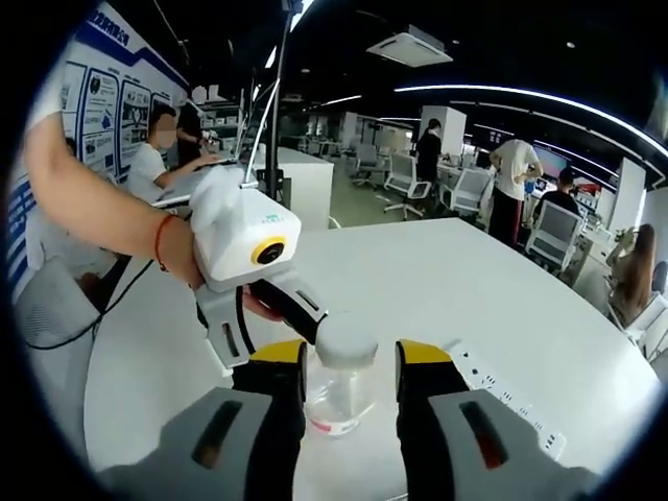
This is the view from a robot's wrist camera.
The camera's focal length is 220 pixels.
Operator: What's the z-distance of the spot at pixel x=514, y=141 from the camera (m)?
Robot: about 1.565 m
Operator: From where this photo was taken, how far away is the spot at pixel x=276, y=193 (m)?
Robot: about 0.634 m
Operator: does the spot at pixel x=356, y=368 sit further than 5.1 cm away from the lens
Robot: yes
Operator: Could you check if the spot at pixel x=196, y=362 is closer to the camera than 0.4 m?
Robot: yes
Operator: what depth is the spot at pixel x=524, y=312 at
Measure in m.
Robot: about 0.355 m
